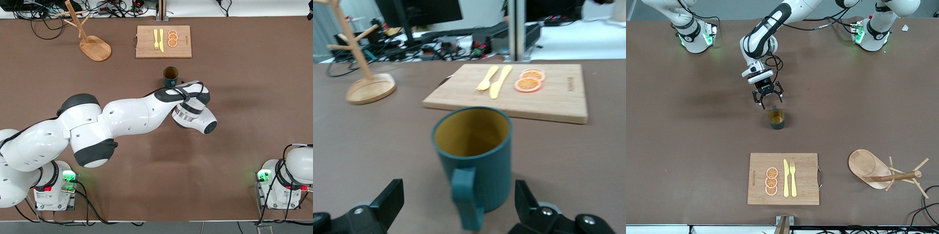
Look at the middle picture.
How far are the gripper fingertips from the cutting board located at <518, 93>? 285 mm.
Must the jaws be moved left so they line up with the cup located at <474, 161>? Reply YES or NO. NO.
